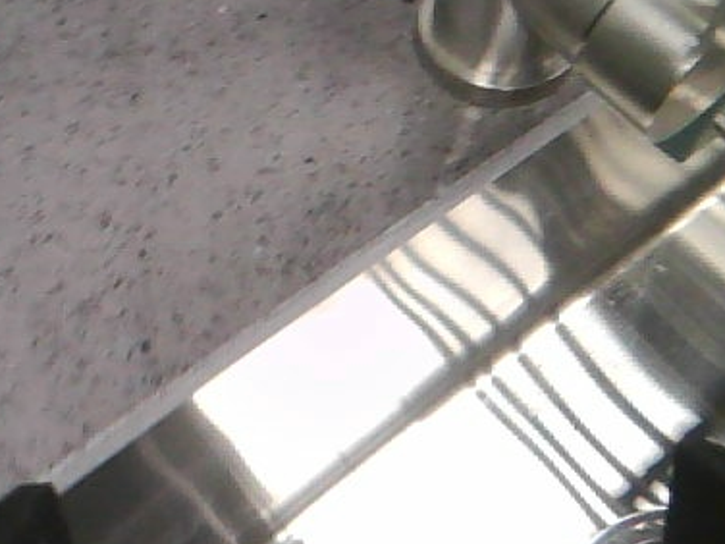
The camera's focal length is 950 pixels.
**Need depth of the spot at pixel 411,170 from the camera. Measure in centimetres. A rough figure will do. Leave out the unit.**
30

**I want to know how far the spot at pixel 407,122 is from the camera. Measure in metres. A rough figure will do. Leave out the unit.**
0.30

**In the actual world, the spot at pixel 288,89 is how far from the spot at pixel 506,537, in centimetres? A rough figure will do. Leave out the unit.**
24

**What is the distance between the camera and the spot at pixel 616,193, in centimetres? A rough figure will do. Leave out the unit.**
34

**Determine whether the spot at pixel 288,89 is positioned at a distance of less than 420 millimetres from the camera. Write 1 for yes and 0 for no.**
1

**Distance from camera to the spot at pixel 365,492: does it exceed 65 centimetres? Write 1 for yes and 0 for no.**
0

